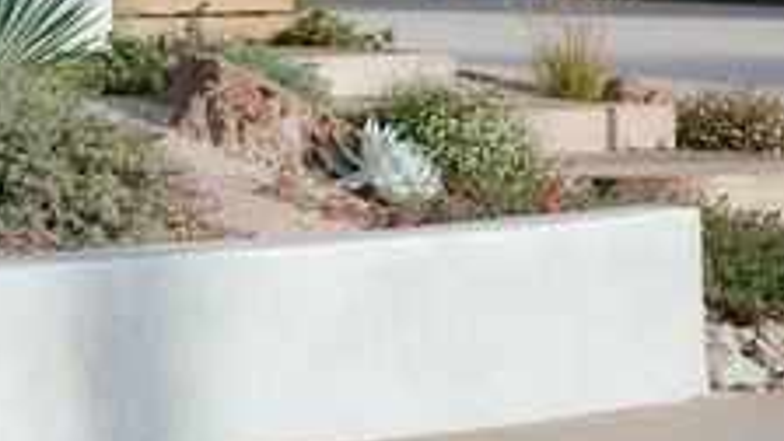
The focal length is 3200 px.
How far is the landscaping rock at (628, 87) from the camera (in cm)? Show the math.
Edge pixels: (601, 88), (662, 91)
Actual span ~ 23.4 cm
Apparent span = sqrt((662 - 601)**2 + (91 - 88)**2) = 61 px
Depth = focal length * actual span / apparent span = 3200 * 23.4 / 61 = 1227.5 cm
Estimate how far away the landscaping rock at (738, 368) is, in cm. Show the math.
Edge pixels: (709, 370), (768, 371)
Actual span ~ 17.0 cm
Apparent span = sqrt((768 - 709)**2 + (371 - 370)**2) = 59 px
Depth = focal length * actual span / apparent span = 3200 * 17.0 / 59 = 922.0 cm
